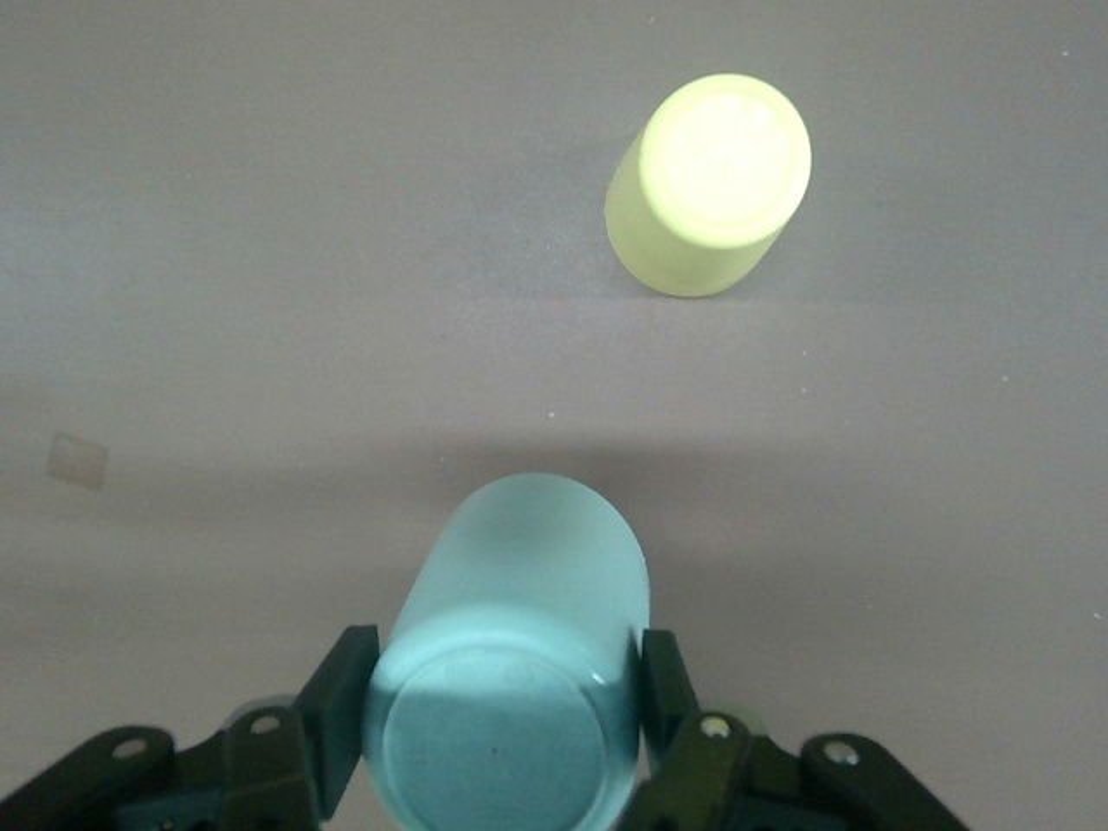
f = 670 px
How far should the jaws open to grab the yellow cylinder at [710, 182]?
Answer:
about 5.7 cm
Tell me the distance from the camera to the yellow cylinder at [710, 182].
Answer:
about 21.9 cm
